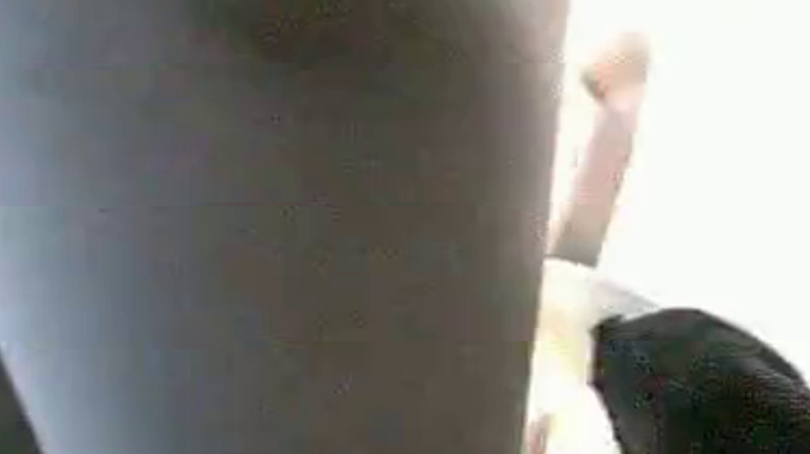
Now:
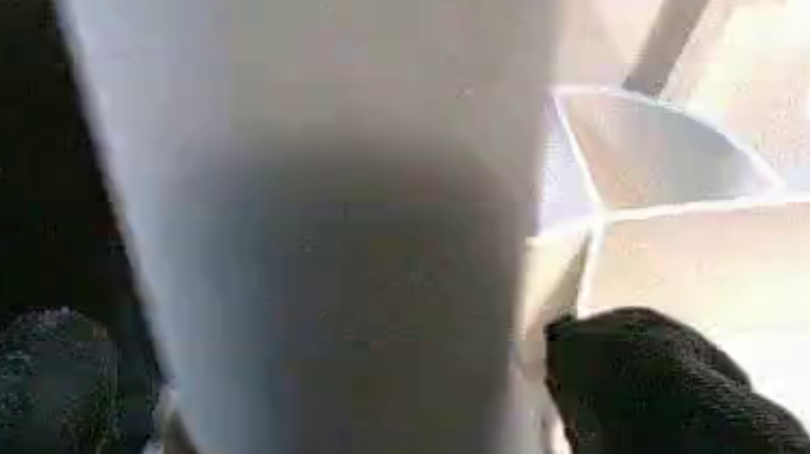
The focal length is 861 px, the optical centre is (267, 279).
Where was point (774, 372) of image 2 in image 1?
out of view
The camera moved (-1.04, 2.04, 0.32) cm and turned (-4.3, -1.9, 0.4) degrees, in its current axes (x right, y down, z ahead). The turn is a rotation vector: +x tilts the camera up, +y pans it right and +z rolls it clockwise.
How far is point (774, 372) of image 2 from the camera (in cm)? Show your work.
In image 1: out of view, so can't triangulate
Depth ≈ 20.1 cm
